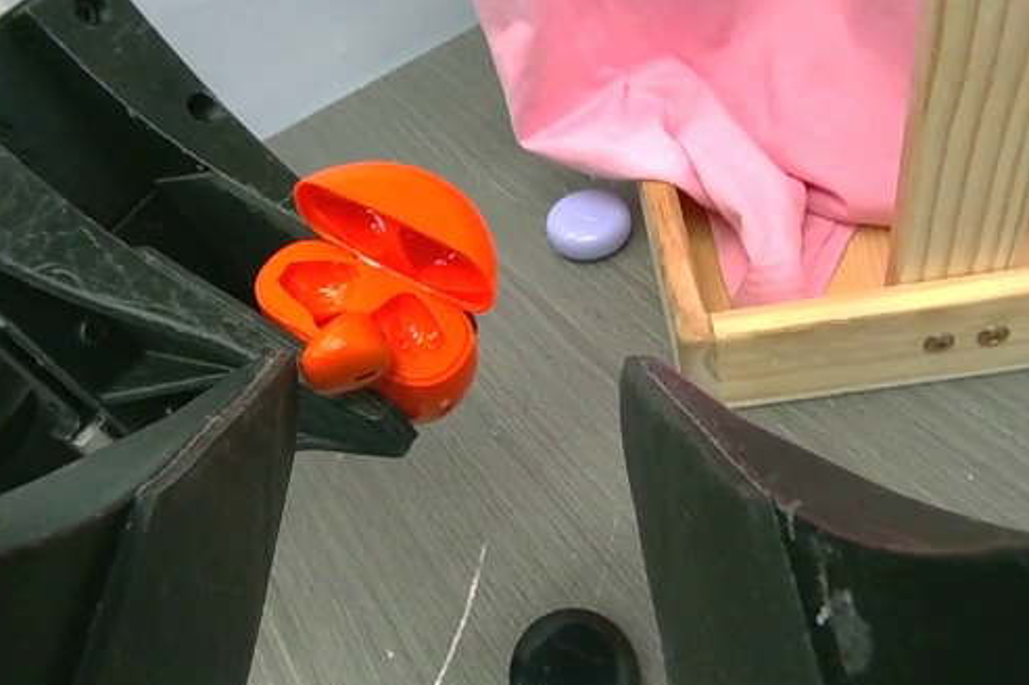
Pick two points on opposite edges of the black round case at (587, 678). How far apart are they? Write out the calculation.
Physical size ≈ 4.7 cm
Edge pixels: (510, 678), (639, 678)
Size in pixels = 639 − 510 = 129 px
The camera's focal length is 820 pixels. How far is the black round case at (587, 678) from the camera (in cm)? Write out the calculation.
Distance = focal length × physical size ÷ size in pixels = 820 × 4.7 ÷ 129 = 29.9 cm
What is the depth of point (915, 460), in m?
0.342
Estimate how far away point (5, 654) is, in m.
0.058
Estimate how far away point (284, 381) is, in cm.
14.1
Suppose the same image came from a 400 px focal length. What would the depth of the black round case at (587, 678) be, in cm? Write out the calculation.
Distance = focal length × physical size ÷ size in pixels = 400 × 4.7 ÷ 129 = 14.6 cm
